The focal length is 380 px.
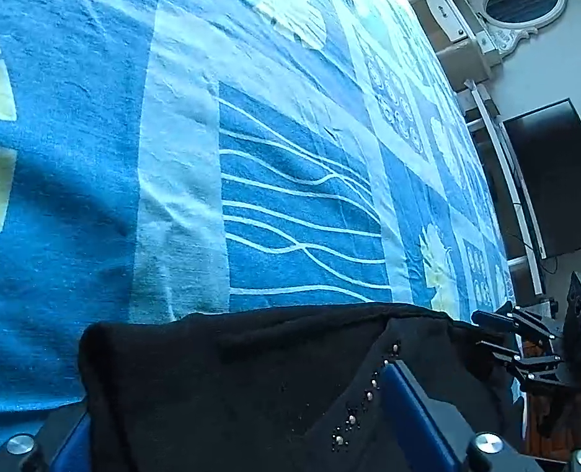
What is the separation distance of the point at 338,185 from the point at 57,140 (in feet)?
0.552

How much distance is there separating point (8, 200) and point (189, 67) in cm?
10.9

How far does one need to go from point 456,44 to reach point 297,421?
2.497 metres

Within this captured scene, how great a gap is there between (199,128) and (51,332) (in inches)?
4.09

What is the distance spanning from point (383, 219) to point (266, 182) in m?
0.127

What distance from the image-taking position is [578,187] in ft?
5.296

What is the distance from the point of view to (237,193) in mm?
163

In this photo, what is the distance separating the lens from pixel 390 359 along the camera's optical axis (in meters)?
0.201

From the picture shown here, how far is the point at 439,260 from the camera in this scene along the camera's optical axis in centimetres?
37.6

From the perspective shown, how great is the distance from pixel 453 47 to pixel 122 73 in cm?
245.2

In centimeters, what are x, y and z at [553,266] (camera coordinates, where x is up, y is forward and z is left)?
(-13.6, 178.0, -149.0)

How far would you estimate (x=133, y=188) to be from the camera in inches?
4.78

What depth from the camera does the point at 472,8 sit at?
2275 millimetres

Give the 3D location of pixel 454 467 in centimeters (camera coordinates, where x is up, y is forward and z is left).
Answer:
(-4.9, 6.7, -3.8)

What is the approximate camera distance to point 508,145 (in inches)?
76.18

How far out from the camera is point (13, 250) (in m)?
0.083

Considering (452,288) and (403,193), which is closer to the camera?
(403,193)

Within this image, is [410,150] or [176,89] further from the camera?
[410,150]

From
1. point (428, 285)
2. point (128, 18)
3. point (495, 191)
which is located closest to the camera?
point (128, 18)

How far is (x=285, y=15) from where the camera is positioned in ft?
0.903

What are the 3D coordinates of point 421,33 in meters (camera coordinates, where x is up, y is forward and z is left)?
(0.736, 1.188, -0.483)

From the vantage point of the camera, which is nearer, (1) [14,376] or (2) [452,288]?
(1) [14,376]

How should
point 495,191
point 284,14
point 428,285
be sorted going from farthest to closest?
point 495,191 > point 428,285 > point 284,14
